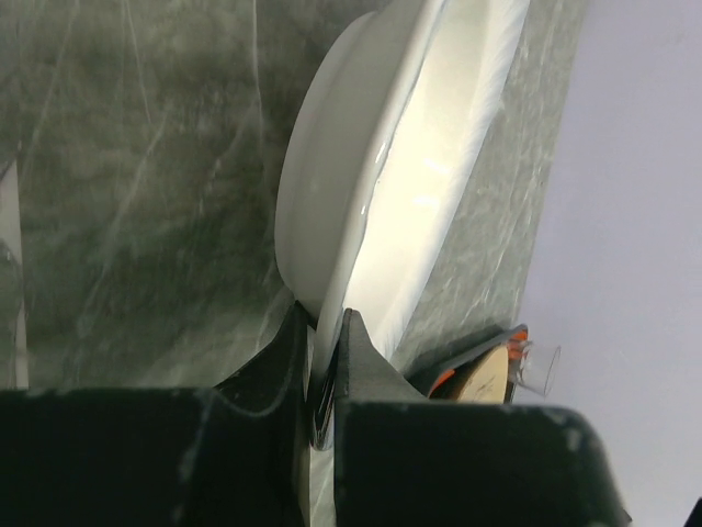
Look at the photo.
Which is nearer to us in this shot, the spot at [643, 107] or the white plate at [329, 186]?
white plate at [329, 186]
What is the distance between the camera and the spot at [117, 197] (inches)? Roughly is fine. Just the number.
5
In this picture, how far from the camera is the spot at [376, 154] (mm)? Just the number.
101
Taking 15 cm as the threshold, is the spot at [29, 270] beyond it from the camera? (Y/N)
N
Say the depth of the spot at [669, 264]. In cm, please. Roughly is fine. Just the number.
55
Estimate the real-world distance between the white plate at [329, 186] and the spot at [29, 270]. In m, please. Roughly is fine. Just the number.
0.08
